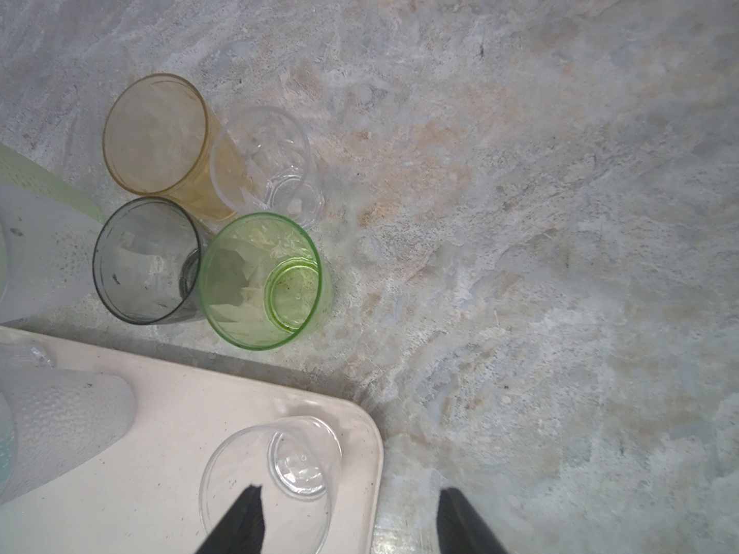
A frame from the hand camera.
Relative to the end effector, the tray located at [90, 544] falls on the left.
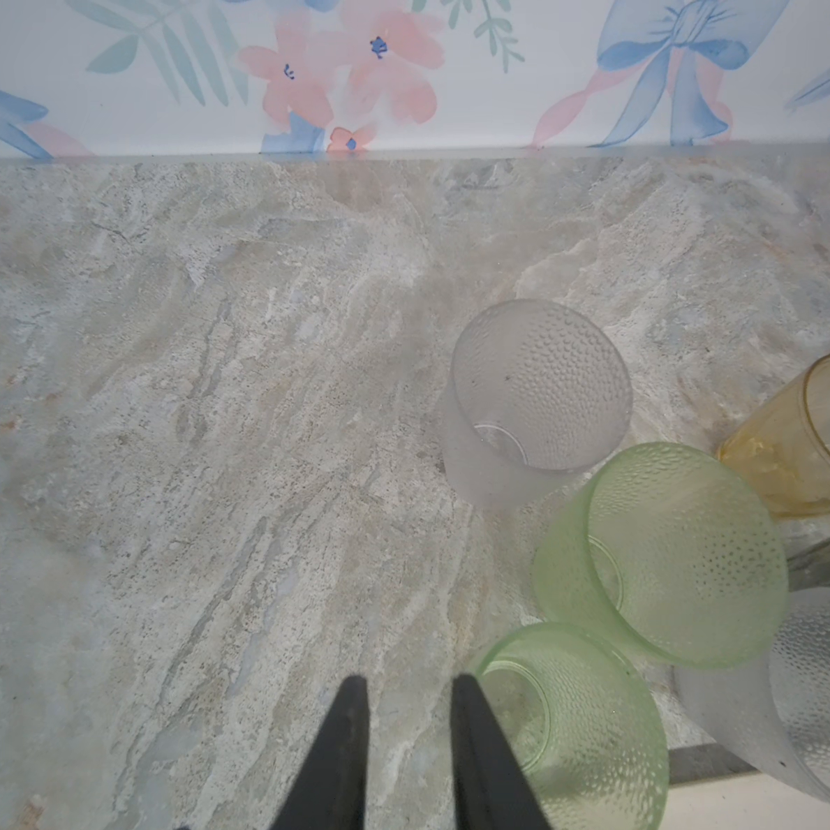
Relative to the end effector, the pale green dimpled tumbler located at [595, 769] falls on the right.
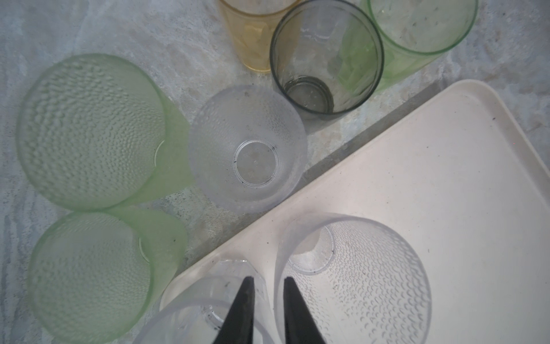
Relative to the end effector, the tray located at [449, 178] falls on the right.
